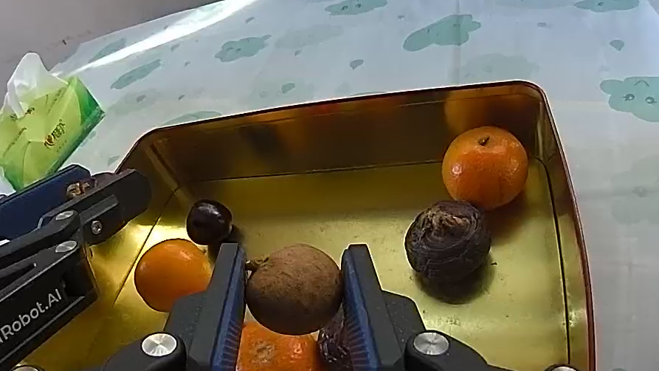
[request] To move the small fruit at (485,161) farther from the frame's centre, would a left or right pan of the camera help?
[reply] left
[request] Trimming a strip off just one side edge, which side, right or left, would you crop to cut out the dark wrinkled fruit at (449,238) but keep the round brown fruit at (293,287)?
[reply] right
[request] If the photo is trimmed a little at a time from the bottom, which of the small fruit at (485,161) or the dark wrinkled fruit at (449,238) gets cut off first?
[reply] the dark wrinkled fruit
[request] Does nudging the round brown fruit at (293,287) on its right side, as the camera sees it, move it closer or farther, relative to the dark wrinkled fruit at (449,238)?
[reply] farther
[request] If a point cloud filter discards everything beyond a cutoff distance, which of the small fruit at (485,161) or the round brown fruit at (293,287) could survive while the other is cut?
[reply] the round brown fruit
[request] In a y-up frame laid over the photo, is the y component of the offset vector from the small fruit at (485,161) toward the dark wrinkled fruit at (449,238) negative or positive?
[reply] negative
